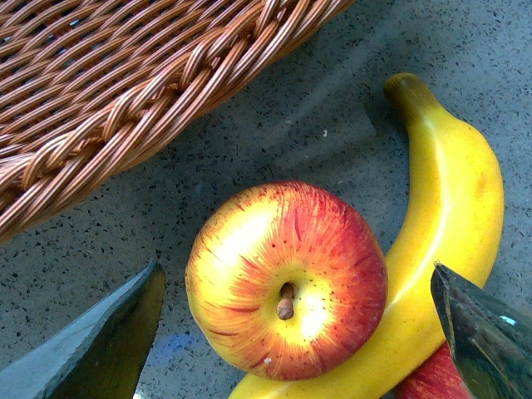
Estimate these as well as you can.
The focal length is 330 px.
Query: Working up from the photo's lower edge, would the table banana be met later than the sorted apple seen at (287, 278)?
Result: Yes
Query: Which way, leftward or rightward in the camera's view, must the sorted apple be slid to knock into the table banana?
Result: Rightward
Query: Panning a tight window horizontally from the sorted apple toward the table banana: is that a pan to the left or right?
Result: Right
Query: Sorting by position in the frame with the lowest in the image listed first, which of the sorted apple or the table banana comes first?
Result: The sorted apple
